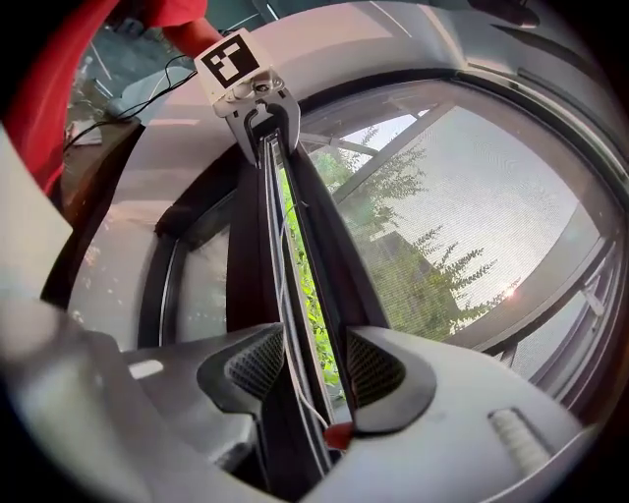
[request] Is it the spot at pixel (x=433, y=255) or the spot at pixel (x=262, y=290) that's farther from the camera?
1. the spot at pixel (x=433, y=255) 2. the spot at pixel (x=262, y=290)
[reply] 1
[request] How far back from the lens is the spot at pixel (x=297, y=119)?
1. 18 cm 2. 7 cm 3. 4 cm 4. 11 cm
[reply] 1
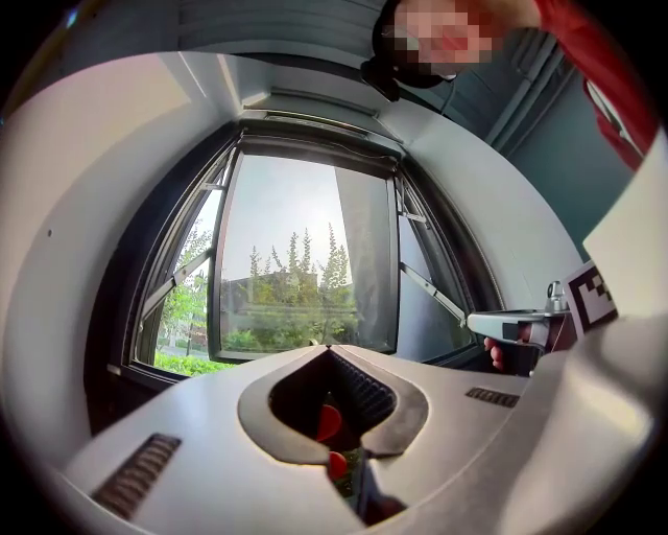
[request] Is it the spot at pixel (x=415, y=253) or the spot at pixel (x=403, y=131) that's farther from the camera?
1. the spot at pixel (x=415, y=253) 2. the spot at pixel (x=403, y=131)
[reply] 2
[request] How far back from the lens is the spot at pixel (x=288, y=305)?
1. 52 cm 2. 90 cm
[reply] 1
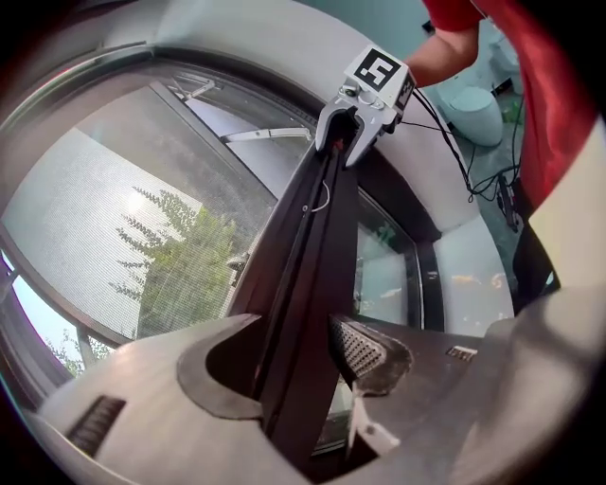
[request] Is it the spot at pixel (x=277, y=288) or the spot at pixel (x=288, y=161) that's farther from the camera?
1. the spot at pixel (x=288, y=161) 2. the spot at pixel (x=277, y=288)
[reply] 1
[request] How far back from the lens is the spot at pixel (x=189, y=287)?
1. 57 cm 2. 34 cm
[reply] 2
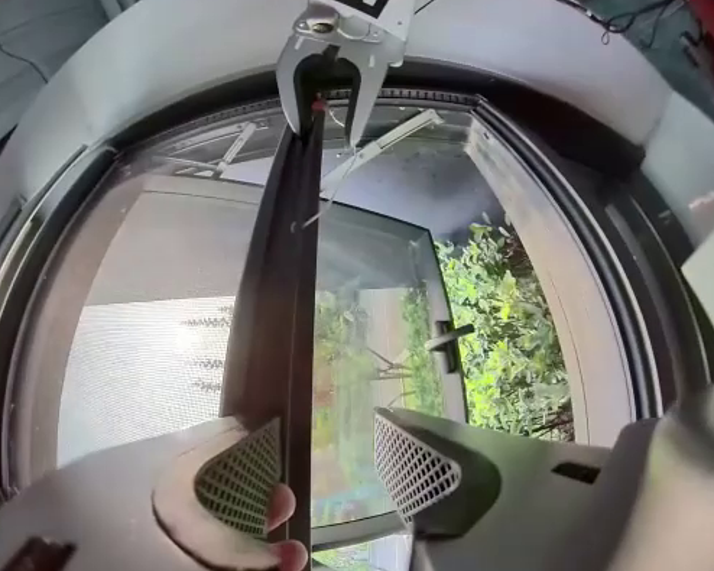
[request] Is it the spot at pixel (x=396, y=281) or the spot at pixel (x=146, y=362) that's farther from the camera?
1. the spot at pixel (x=396, y=281) 2. the spot at pixel (x=146, y=362)
[reply] 1
[request] How far back from the lens is the spot at pixel (x=166, y=349)?
1. 10 cm 2. 27 cm 3. 45 cm 4. 16 cm
[reply] 2
